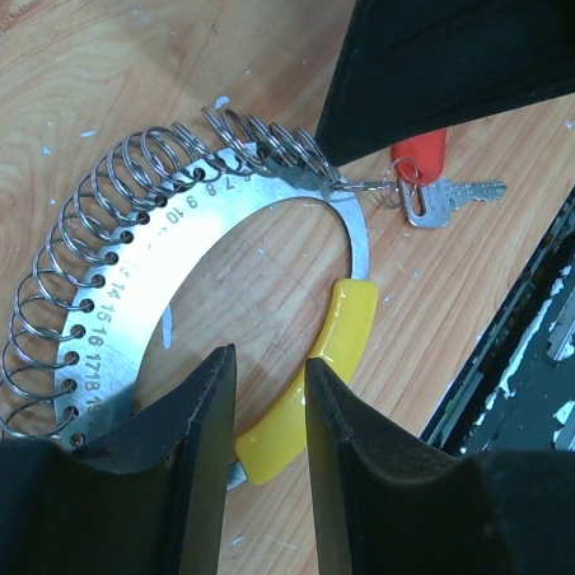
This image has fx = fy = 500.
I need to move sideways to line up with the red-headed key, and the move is 2.3 inches right.
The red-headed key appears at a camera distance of 7.6 inches.
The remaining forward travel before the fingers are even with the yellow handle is 0.8 inches.
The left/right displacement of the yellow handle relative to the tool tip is 0.8 inches right.
